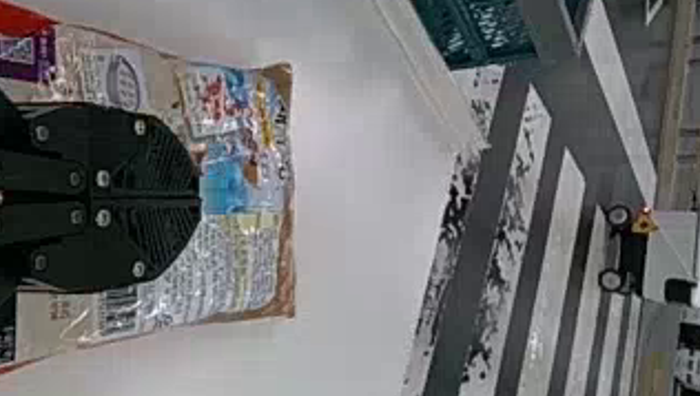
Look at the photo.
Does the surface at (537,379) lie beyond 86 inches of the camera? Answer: yes
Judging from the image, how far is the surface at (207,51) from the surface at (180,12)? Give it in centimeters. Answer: 2.8 centimeters
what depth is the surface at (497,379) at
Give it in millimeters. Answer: 2524 millimeters
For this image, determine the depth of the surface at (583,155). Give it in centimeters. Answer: 347.8 centimeters
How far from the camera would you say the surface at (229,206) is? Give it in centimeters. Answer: 27.2 centimeters
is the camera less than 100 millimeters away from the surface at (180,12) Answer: no
